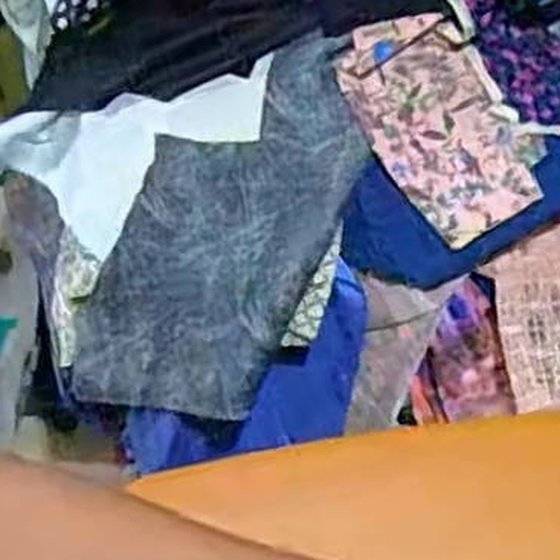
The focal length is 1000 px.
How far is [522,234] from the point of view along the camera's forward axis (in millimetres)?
878

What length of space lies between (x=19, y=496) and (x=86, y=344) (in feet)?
1.554

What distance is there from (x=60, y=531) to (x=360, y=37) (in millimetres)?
573

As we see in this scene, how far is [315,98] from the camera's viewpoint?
872mm

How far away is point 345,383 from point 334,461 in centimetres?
25.2

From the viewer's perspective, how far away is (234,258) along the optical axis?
0.846 metres

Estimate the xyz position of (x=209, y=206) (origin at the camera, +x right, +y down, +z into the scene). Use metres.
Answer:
(-0.060, -0.063, 0.853)

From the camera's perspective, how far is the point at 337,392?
90.9 cm

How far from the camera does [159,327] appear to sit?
85.8 centimetres

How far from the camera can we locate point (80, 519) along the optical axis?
0.422 m

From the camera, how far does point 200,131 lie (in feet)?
2.870

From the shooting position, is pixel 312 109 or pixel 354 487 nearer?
pixel 354 487

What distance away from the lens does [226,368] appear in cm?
83.6

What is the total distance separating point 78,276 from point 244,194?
0.166m

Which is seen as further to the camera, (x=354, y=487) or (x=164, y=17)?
(x=164, y=17)

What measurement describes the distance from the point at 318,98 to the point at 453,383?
286mm

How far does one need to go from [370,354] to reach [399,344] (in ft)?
0.090

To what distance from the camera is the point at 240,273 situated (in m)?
0.842

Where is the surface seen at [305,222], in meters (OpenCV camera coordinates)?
(0.022, -0.050, 0.850)

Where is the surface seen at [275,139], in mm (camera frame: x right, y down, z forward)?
(-4, -123, 864)

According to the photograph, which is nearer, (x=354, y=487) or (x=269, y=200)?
(x=354, y=487)
